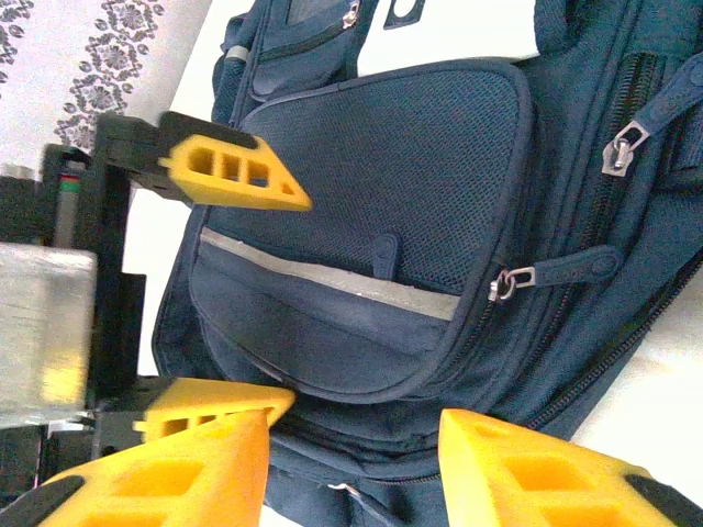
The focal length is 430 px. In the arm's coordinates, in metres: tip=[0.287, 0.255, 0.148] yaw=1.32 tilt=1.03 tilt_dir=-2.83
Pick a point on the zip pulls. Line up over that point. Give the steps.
Zip pulls: pixel (503, 283)
Where the gripper would land: (491, 429)
Gap right in the picture ≈ 0.008 m
Gap up in the picture ≈ 0.050 m
Picture right, in the arm's axes = (cos(yaw), sin(yaw)) = (cos(1.32), sin(1.32)) = (0.248, 0.969)
Picture up, in the arm's axes = (-sin(yaw), cos(yaw)) = (-0.969, 0.248)
Move = gap right * picture right + gap up * picture up = 0.008 * (0.248, 0.969) + 0.050 * (-0.969, 0.248) = (-0.046, 0.020) m
New position = tip + move = (0.287, 0.255) + (-0.046, 0.020) = (0.241, 0.275) m
Distance to move = sqrt((-0.046)^2 + 0.020^2) = 0.050 m
Lined up already (within 0.02 m)? 0.050 >= 0.02, so no
